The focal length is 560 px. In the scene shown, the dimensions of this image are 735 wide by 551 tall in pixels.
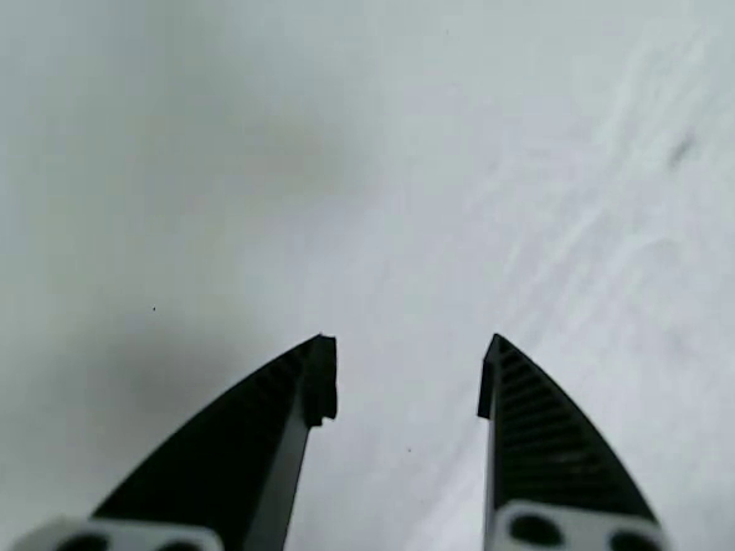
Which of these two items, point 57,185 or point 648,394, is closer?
point 648,394

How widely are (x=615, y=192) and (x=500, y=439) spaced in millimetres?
136

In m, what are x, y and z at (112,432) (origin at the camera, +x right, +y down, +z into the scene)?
(-0.097, 0.060, 0.214)

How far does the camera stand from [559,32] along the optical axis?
20.5 cm

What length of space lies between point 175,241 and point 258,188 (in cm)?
3.8

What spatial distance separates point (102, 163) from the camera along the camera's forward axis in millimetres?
218

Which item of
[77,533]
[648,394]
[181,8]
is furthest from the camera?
[181,8]

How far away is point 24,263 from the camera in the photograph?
8.64 inches

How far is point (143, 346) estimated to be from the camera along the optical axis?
214mm

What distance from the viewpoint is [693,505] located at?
0.641 feet

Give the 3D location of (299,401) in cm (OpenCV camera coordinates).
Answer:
(-1.4, 2.6, 11.4)

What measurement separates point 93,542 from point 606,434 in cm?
17.4

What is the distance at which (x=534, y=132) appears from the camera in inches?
8.06

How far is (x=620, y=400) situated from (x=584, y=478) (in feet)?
0.409

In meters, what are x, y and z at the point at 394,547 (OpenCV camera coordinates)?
(0.010, 0.098, 0.203)

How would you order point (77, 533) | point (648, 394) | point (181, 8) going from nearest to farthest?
point (77, 533) → point (648, 394) → point (181, 8)

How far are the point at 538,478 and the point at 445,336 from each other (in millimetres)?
117

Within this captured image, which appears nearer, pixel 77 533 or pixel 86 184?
pixel 77 533

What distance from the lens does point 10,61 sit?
0.223 metres

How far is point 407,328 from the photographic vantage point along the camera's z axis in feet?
0.675

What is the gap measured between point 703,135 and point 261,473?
0.193 metres

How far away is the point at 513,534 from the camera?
7.5cm
